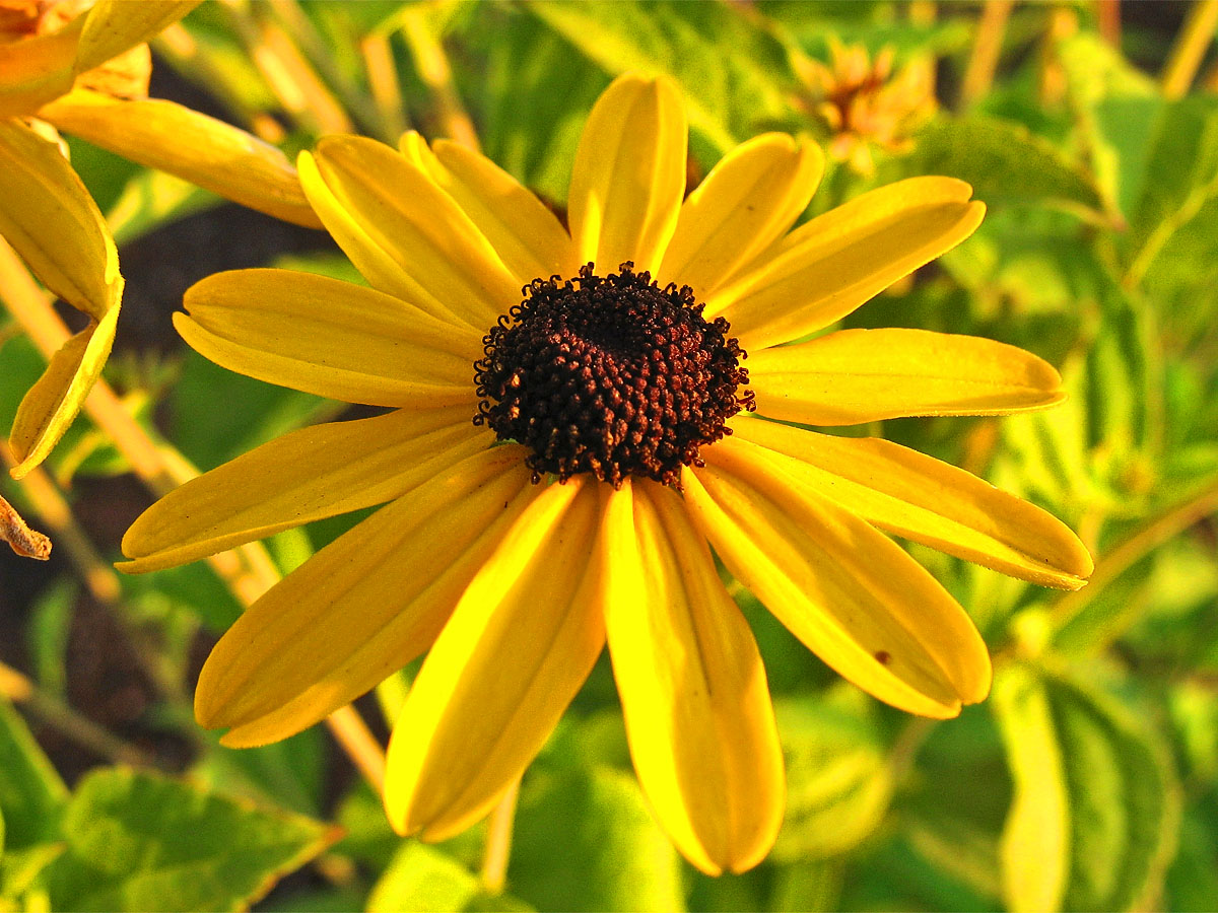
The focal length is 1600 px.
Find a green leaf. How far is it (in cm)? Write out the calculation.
Location: (1001, 163)
Edge pixels: (919, 139), (1098, 193)
Size in pixels = √((1098 - 919)² + (193 - 139)²) = 187 px
True size ≈ 1.7 cm
Distance from the camera = focal length · true size / size in pixels = 1600 · 1.7 / 187 = 14.5 cm
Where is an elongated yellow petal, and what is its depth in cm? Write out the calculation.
Location: (690, 686)
Edge pixels: (628, 481), (738, 868)
Size in pixels = √((738 - 628)² + (868 - 481)²) = 402 px
True size ≈ 2.7 cm
Distance from the camera = focal length · true size / size in pixels = 1600 · 2.7 / 402 = 10.7 cm
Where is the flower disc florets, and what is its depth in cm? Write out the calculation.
Location: (610, 376)
Edge pixels: (474, 366), (751, 394)
Size in pixels = √((751 - 474)² + (394 - 366)²) = 278 px
True size ≈ 2.0 cm
Distance from the camera = focal length · true size / size in pixels = 1600 · 2.0 / 278 = 11.5 cm
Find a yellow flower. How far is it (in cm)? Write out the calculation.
Location: (573, 426)
Edge pixels: (128, 536), (1056, 397)
Size in pixels = √((1056 - 128)² + (536 - 397)²) = 938 px
True size ≈ 6.8 cm
Distance from the camera = focal length · true size / size in pixels = 1600 · 6.8 / 938 = 11.6 cm
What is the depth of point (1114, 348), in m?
0.166
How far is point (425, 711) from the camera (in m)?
0.105
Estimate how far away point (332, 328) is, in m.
0.120
